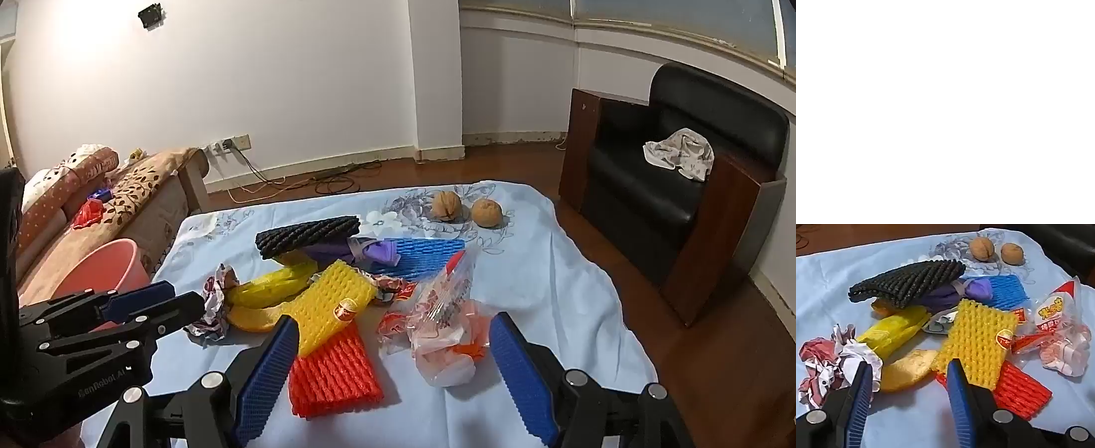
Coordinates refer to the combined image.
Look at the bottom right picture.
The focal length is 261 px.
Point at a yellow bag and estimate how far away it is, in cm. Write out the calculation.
Pixel: (894, 333)
Endpoints: (885, 317), (906, 342)
Apparent size = sqrt((906 - 885)^2 + (342 - 317)^2) = 33 px
True size: about 3.0 cm
Distance from the camera = focal length * true size / apparent size = 261 * 3.0 / 33 = 23.7 cm
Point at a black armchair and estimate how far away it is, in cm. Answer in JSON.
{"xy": [1056, 230], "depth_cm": 98.4}
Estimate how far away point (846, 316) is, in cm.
27.3
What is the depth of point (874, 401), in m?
0.20
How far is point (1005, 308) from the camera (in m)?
0.28
